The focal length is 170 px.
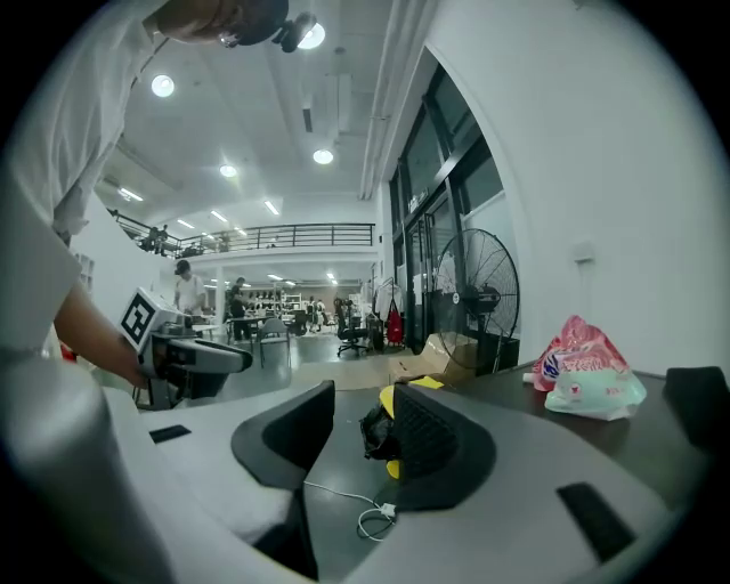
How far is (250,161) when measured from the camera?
3.700 m

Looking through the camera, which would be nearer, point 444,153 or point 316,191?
point 444,153

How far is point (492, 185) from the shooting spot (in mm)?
1341

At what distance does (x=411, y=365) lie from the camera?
4.943ft

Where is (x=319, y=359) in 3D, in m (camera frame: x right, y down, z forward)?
(-0.887, 1.200, 3.094)

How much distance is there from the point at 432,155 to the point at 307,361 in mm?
4321

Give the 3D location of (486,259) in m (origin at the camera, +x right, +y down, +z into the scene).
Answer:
(1.149, -0.352, 1.468)

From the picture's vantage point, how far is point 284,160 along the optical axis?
3.942 meters

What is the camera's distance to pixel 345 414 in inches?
56.84

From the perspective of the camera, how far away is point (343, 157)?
4.163m

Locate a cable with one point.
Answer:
(371,519)

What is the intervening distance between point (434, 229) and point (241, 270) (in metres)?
6.149

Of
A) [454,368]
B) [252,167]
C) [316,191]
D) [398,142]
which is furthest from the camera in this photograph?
[316,191]

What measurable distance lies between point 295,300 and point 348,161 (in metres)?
4.585

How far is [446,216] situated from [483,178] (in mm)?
771

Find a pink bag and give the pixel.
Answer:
(587, 366)

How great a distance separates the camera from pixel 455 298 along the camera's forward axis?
0.945 metres

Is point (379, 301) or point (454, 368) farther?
point (379, 301)

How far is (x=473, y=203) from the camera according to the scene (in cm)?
166.7
